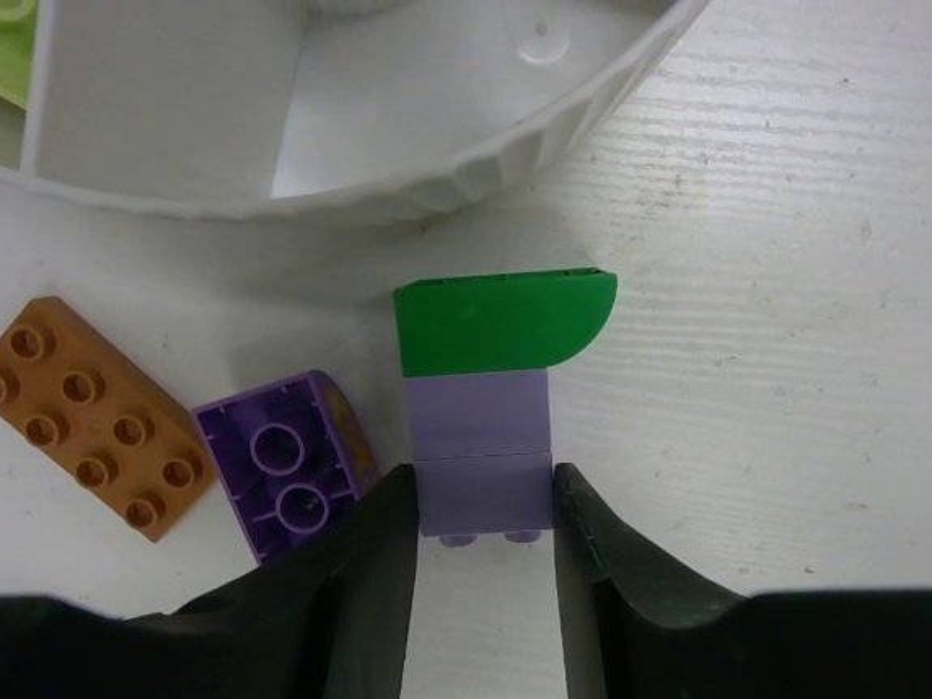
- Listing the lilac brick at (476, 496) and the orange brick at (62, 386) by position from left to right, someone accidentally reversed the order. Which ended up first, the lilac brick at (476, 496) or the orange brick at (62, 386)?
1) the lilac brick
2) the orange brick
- 1
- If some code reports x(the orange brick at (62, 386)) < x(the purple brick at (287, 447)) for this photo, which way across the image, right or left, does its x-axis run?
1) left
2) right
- 2
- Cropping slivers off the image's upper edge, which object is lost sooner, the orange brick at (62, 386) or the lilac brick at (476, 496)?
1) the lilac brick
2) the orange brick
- 2
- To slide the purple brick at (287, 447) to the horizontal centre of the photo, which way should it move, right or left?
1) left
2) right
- 2
